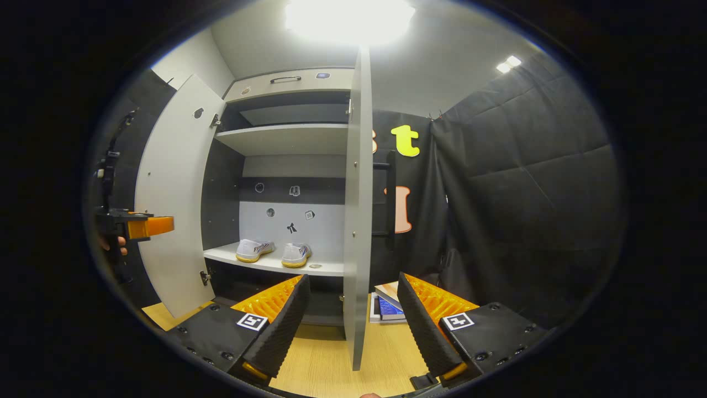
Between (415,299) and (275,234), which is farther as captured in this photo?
(275,234)

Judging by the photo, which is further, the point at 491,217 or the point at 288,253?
the point at 491,217

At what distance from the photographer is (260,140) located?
51.4cm

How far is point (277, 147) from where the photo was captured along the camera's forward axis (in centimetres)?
59.7

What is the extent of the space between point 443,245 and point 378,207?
531 millimetres

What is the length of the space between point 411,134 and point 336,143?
792mm

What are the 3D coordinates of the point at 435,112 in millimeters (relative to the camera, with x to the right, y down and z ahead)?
(658, -838, 1146)

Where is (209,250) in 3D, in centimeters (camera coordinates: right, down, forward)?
(-49.6, 18.1, 42.3)

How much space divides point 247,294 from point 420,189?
111.5 centimetres

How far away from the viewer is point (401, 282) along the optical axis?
13.1 cm

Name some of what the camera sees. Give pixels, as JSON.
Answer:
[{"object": "wooden floor", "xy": [325, 354]}]

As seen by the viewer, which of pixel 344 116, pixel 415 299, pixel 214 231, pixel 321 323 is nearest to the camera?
pixel 415 299

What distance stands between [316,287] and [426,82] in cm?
185.6

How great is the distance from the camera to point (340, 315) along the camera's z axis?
0.430 m

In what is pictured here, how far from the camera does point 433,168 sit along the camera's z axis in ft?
3.599

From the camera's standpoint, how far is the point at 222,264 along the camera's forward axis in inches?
18.56

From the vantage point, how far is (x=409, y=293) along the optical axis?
11.0cm

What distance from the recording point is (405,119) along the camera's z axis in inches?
45.15
